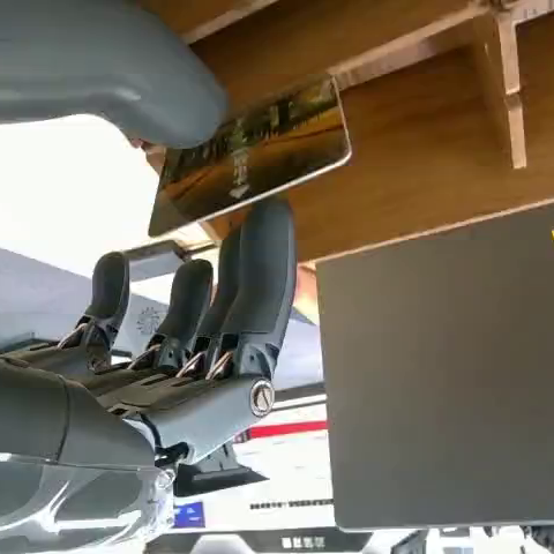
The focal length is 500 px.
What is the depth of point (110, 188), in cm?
38.7
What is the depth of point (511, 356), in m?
0.266
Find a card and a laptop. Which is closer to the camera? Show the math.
Card: at (249, 151), depth ≈ 13.2 cm
Laptop: at (519, 369), depth ≈ 26.1 cm
Compare the depths: 13.2 < 26.1
Closer: card
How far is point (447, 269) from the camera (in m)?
0.311
